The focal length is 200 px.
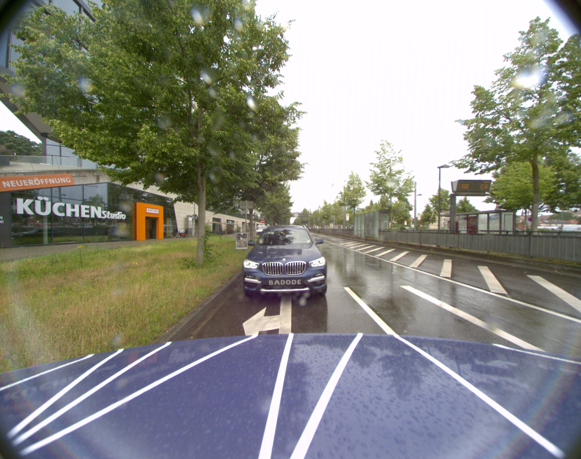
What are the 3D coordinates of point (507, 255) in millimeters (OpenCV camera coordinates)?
(8051, 899, 7605)

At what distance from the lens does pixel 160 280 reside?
5.44 metres

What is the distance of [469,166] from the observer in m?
8.90

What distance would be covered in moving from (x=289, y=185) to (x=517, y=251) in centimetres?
3183

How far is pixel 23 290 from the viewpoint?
4.58 meters

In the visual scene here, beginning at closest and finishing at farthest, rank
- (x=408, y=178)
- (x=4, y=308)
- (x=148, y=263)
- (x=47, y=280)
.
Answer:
1. (x=4, y=308)
2. (x=47, y=280)
3. (x=148, y=263)
4. (x=408, y=178)

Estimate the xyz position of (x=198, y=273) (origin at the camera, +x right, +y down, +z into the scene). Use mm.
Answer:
(-3082, 1371, 6731)

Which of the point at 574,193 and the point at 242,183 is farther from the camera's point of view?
the point at 574,193

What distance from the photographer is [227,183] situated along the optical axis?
899cm

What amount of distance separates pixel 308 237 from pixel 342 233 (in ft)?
87.1

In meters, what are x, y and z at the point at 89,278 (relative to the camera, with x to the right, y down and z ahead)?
(-5.55, 1.29, 5.62)

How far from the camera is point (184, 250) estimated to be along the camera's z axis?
11733mm

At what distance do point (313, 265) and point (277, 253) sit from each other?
1054mm

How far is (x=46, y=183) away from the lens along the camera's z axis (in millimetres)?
13688

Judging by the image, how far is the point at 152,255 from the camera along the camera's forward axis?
10.0m

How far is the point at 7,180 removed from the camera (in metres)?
11.9

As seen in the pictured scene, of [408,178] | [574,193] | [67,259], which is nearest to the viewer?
[67,259]

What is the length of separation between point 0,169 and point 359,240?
27.0 metres

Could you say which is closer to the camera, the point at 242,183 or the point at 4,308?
the point at 4,308

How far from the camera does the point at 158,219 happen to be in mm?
24582

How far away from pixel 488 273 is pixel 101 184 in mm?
25875

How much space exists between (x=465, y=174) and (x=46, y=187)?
24596 mm
